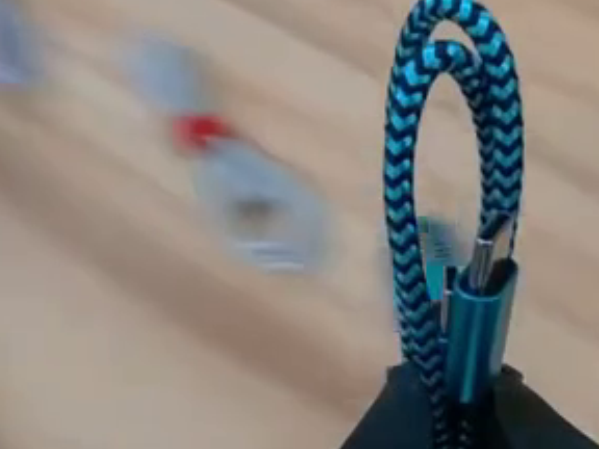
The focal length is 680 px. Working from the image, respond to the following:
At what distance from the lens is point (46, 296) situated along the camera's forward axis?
1.234 feet

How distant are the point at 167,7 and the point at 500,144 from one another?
0.297m

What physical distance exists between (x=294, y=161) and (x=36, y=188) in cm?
14.8

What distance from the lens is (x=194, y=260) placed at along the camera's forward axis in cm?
34.3

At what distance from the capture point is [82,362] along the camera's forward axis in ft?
1.201

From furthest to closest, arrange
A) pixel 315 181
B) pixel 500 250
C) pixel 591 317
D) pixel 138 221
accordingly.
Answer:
1. pixel 138 221
2. pixel 315 181
3. pixel 591 317
4. pixel 500 250

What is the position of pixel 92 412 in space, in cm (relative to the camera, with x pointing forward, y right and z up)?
(36.2, -10.7, -9.9)

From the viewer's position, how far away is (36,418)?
37.5cm

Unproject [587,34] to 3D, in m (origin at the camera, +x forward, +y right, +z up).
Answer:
(0.278, 0.122, 0.080)

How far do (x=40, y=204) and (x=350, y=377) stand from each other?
0.192 metres

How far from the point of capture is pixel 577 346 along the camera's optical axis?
0.271 meters

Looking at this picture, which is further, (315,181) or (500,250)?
(315,181)

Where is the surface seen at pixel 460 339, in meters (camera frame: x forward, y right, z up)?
(0.092, 0.023, -0.016)

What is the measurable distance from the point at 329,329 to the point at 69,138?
0.173 m

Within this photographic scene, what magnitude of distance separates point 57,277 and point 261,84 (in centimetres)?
15.1

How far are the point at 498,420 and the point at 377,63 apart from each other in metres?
0.252

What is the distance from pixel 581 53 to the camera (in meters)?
0.278

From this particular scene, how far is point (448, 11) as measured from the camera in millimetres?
94

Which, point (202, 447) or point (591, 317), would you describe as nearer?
point (591, 317)

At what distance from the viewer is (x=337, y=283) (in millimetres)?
314

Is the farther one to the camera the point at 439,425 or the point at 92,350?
the point at 92,350

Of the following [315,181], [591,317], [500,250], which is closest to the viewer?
[500,250]

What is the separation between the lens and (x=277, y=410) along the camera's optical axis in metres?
0.323
